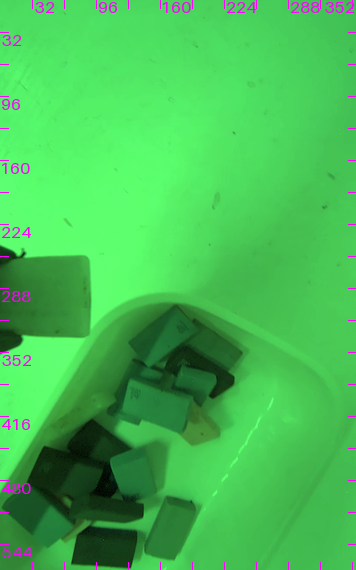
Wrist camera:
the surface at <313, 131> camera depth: 9.5 inches
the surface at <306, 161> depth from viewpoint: 9.5 inches
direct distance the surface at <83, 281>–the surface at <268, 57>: 9.6 inches
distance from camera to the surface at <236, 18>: 9.0 inches
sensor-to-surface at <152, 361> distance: 8.4 inches
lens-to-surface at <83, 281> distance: 3.5 inches
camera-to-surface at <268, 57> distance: 9.2 inches
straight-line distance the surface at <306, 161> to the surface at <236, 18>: 4.6 inches
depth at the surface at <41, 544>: 8.8 inches
